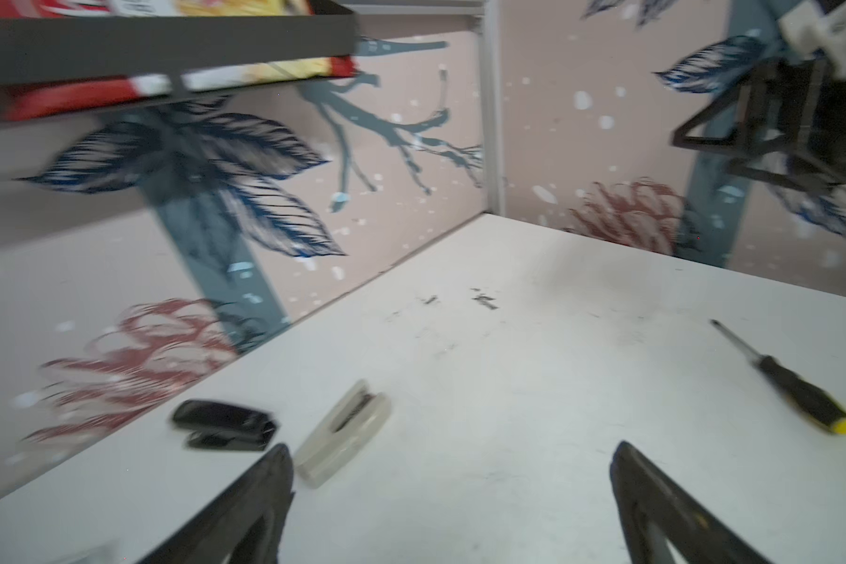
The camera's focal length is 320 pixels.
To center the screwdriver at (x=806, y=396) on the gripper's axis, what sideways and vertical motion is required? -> Right 0.344m and down 0.145m
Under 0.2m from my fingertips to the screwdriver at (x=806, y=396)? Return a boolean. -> False
